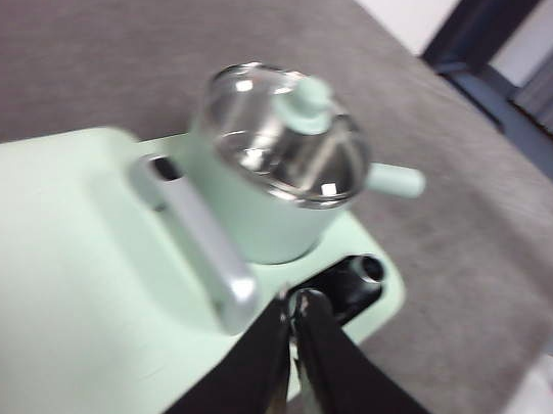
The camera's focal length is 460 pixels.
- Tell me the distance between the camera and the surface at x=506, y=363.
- It's roughly 52.1 cm from the lens.
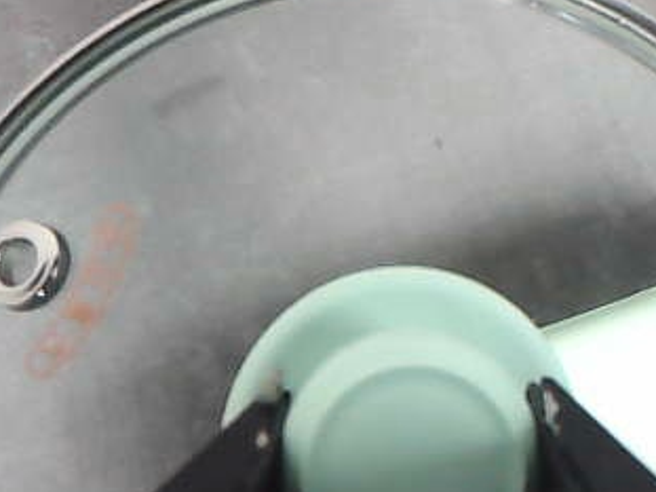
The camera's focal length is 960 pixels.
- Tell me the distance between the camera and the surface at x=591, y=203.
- It's roughly 38.9 cm from the lens.
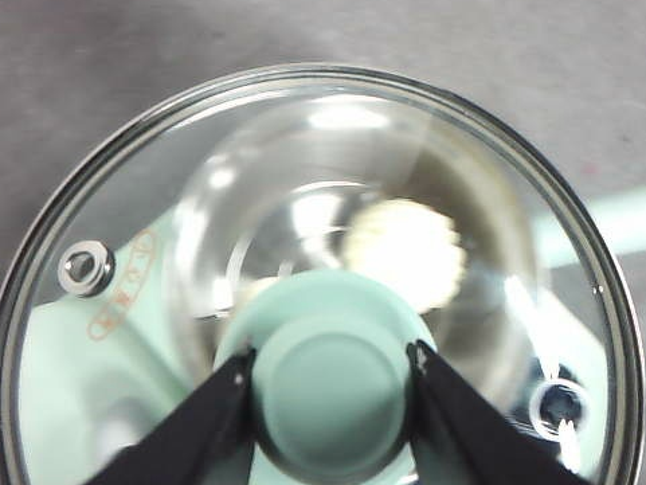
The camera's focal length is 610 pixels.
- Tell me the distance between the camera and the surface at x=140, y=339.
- It's roughly 17.0 cm from the lens.
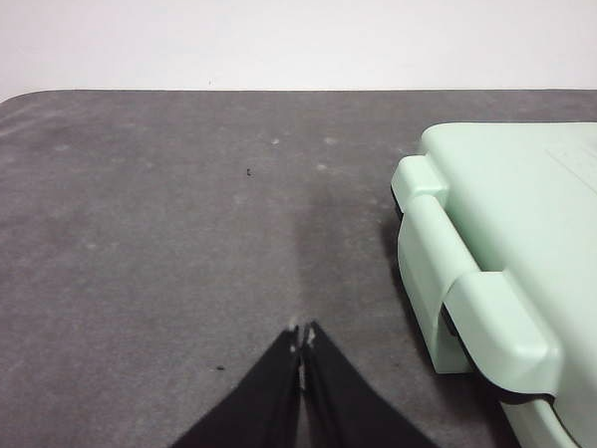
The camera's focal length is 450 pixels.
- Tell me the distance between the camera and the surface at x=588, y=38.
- It's roughly 67.2 cm from the lens.
